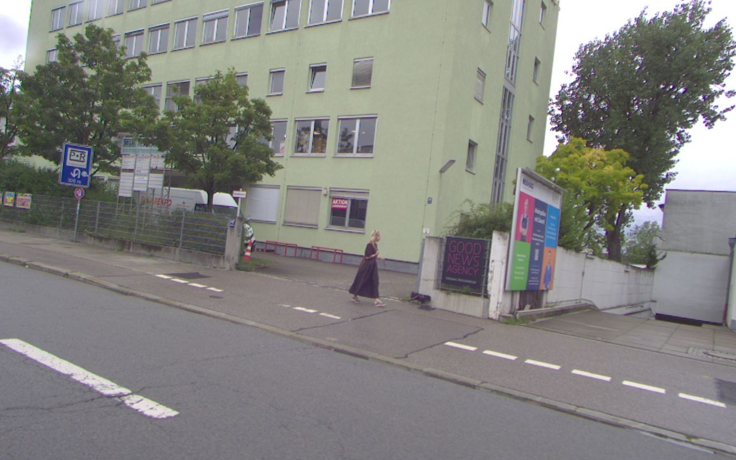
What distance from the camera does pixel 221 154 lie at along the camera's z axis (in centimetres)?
1722

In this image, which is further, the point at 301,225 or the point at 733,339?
the point at 301,225

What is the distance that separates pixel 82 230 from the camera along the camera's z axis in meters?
21.2

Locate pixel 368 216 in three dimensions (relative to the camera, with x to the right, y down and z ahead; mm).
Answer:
(31, -592, 24826)

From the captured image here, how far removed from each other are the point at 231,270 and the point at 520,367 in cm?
1069

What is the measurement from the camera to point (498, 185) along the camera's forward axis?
1145 inches

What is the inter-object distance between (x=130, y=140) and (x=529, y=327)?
1708 cm

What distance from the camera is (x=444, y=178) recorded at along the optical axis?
2320cm

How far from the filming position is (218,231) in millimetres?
17648

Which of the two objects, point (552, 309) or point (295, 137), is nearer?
point (552, 309)

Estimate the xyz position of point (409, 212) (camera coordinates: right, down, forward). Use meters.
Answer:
(1.83, -0.71, 23.70)

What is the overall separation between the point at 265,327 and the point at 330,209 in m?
17.1

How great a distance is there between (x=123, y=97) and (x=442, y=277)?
697 inches

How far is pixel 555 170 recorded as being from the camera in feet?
61.4

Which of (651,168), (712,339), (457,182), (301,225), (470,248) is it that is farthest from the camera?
(651,168)

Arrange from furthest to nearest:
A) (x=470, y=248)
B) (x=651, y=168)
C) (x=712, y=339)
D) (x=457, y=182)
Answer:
(x=651, y=168) > (x=457, y=182) > (x=712, y=339) > (x=470, y=248)

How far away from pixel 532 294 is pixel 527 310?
0.48m

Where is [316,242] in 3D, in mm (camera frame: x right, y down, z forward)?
(-2576, 616, 26376)

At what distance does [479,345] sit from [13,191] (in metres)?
24.3

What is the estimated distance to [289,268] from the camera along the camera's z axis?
1927cm

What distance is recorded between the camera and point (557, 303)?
15324mm

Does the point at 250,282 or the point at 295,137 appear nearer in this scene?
the point at 250,282

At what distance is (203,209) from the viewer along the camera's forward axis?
1818cm
